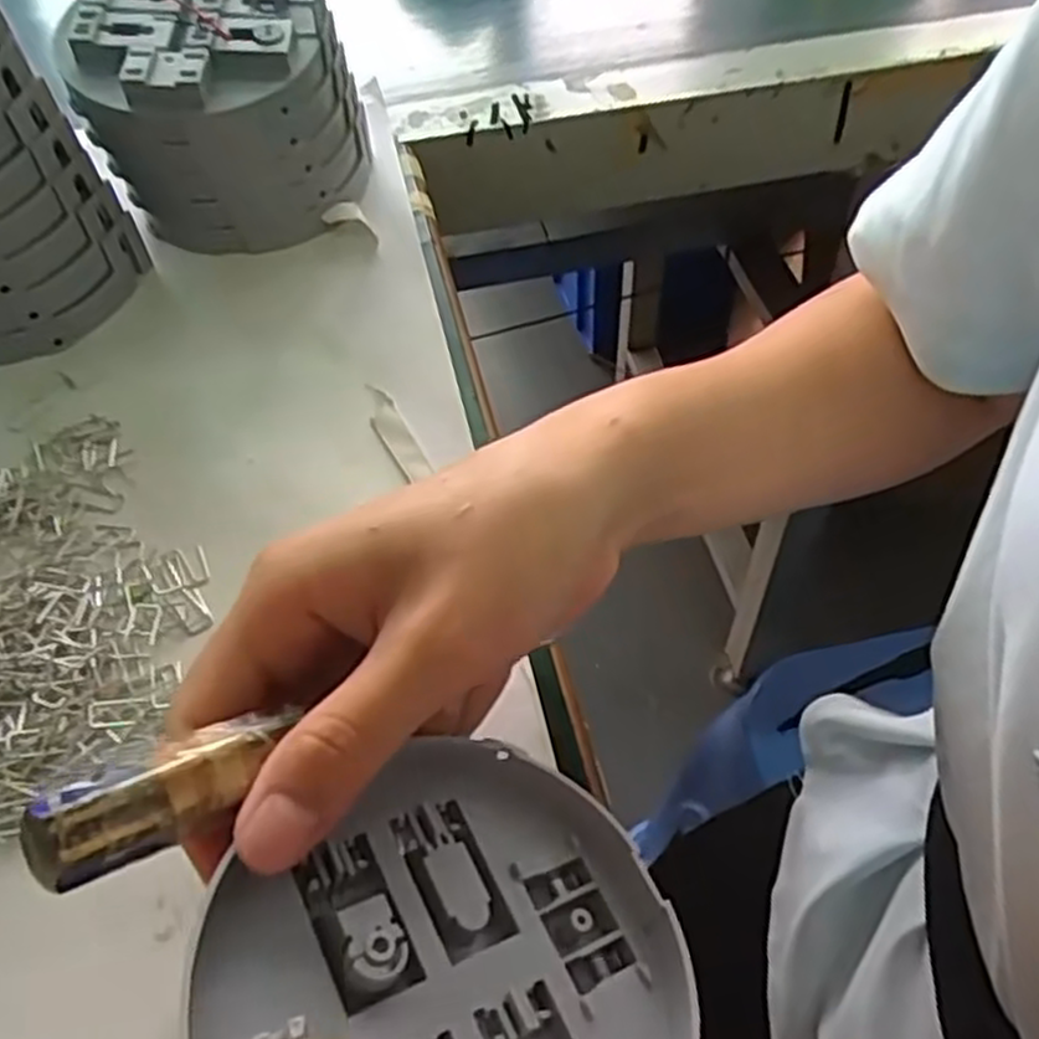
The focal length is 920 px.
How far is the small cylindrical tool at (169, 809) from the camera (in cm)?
18.7
